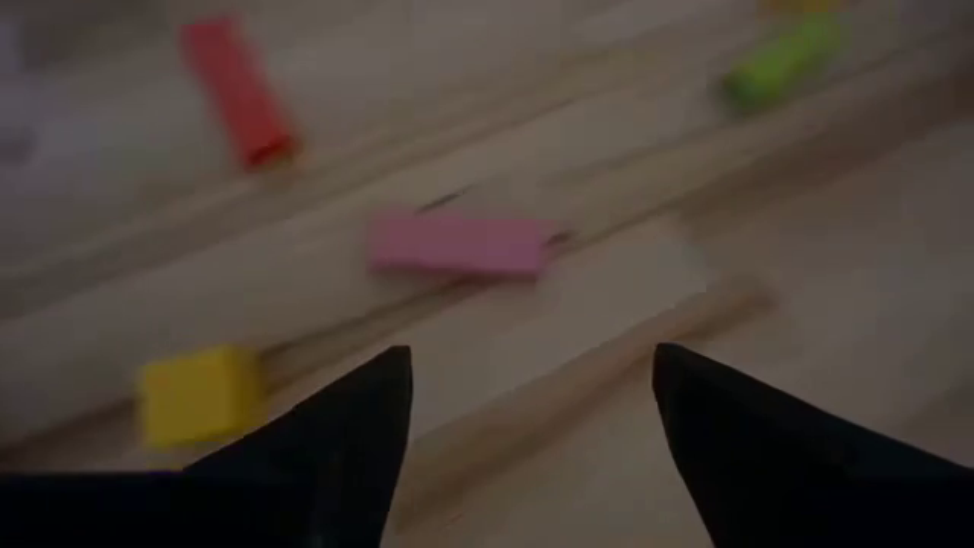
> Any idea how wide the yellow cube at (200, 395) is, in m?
0.032
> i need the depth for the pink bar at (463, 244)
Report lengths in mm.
214
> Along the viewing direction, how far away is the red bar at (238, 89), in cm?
22.3
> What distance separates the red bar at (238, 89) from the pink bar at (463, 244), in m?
0.126
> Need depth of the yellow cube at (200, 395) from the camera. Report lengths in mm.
172
